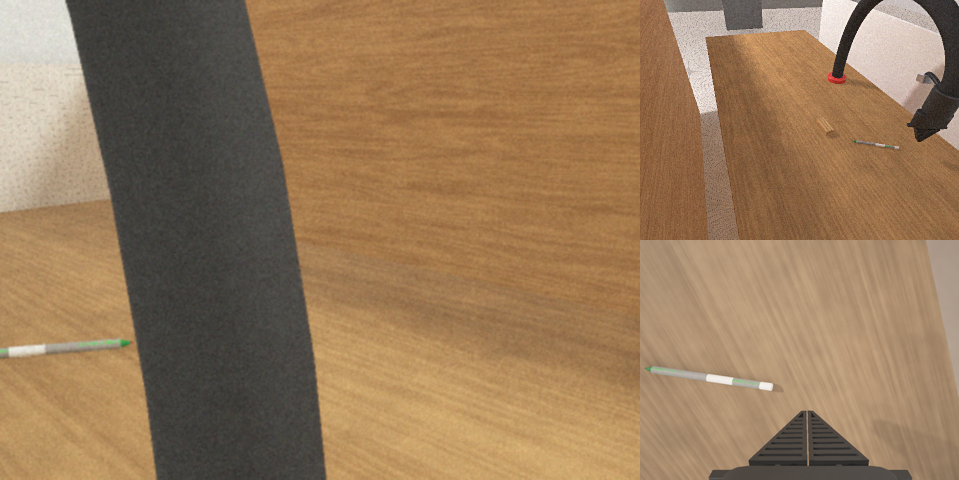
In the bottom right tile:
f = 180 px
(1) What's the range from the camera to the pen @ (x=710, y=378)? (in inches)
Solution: The camera is 8.0 inches from the pen @ (x=710, y=378).
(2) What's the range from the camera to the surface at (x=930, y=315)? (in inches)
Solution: The camera is 7.1 inches from the surface at (x=930, y=315).
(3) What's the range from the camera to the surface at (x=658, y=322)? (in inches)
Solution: The camera is 7.7 inches from the surface at (x=658, y=322).
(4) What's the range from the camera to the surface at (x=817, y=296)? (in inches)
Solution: The camera is 7.1 inches from the surface at (x=817, y=296).
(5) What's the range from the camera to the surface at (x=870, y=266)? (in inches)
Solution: The camera is 6.7 inches from the surface at (x=870, y=266).
